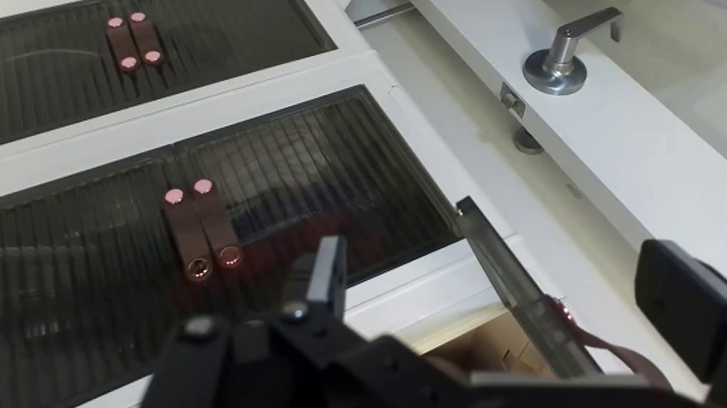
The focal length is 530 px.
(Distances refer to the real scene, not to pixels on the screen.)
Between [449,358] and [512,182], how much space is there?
11.19 inches

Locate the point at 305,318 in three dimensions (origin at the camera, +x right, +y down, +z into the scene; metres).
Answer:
(-0.012, 0.024, 0.113)

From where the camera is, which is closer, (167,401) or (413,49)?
(167,401)

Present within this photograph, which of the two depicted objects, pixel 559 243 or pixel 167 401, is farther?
pixel 559 243

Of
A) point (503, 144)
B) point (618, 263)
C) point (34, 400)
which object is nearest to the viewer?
point (34, 400)

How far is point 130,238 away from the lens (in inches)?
17.19

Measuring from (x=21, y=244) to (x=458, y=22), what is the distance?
614 millimetres

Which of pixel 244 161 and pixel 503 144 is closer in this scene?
pixel 244 161

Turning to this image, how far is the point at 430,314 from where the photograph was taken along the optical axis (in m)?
0.391

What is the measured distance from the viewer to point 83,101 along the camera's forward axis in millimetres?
524

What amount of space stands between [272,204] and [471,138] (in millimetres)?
396

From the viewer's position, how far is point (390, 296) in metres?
0.398

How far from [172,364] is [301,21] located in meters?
0.570

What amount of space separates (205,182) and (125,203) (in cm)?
6.8

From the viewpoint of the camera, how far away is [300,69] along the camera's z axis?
551 millimetres

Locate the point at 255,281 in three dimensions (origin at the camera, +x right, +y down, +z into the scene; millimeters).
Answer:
(-82, 59, 411)

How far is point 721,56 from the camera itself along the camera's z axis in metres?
0.895

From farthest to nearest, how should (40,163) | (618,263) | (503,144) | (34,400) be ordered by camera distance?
1. (503,144)
2. (618,263)
3. (40,163)
4. (34,400)

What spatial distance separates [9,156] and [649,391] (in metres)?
0.530

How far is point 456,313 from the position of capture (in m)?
0.392

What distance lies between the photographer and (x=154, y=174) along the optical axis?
471mm

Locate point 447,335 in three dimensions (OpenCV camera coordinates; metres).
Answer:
(0.061, 0.096, 0.386)

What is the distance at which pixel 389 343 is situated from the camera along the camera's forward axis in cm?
9.8
